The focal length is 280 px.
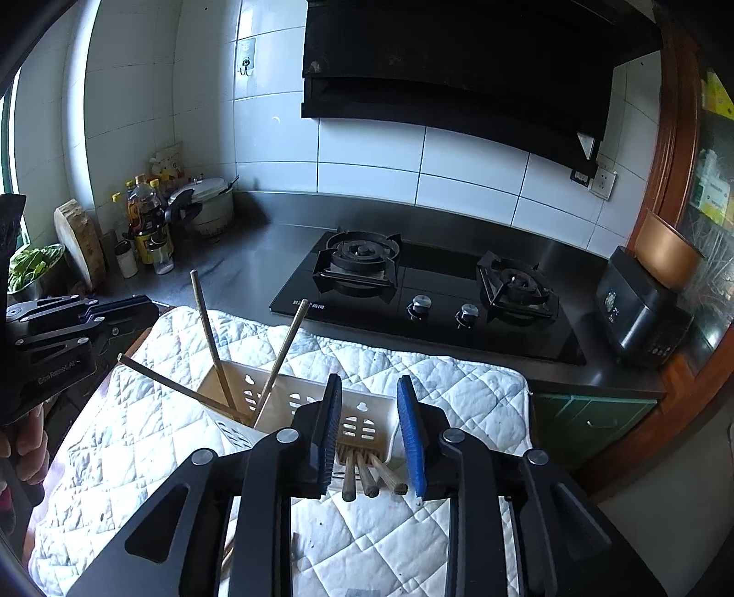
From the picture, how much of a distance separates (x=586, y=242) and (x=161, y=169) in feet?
5.219

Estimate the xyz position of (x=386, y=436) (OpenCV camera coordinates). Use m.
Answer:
(0.022, 0.133, 0.285)

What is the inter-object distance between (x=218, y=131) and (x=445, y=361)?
3.455 ft

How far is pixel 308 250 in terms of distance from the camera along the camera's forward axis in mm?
802

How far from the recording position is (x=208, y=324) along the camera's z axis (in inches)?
9.78

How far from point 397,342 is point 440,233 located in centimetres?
48.0

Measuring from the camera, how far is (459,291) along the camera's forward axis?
2.260ft

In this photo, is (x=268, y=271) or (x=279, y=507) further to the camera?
(x=268, y=271)

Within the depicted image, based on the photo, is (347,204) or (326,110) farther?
(347,204)

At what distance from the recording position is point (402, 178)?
806 mm

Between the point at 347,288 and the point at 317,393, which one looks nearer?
the point at 317,393

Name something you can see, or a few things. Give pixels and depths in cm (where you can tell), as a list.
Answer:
- black two-burner gas hob (427, 285): 70.3 cm
- black rice cooker (638, 308)
- white slotted utensil caddy (294, 400)
- white quilted cloth (436, 391): 42.8 cm

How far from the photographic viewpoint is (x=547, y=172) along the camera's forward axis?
669 millimetres

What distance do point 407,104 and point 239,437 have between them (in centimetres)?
81.2

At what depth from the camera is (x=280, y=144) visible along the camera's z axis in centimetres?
79.2

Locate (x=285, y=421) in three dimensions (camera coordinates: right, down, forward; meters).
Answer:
(-0.093, 0.127, 0.304)

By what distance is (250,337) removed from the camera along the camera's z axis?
48.7cm

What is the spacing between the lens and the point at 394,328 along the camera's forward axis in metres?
0.573
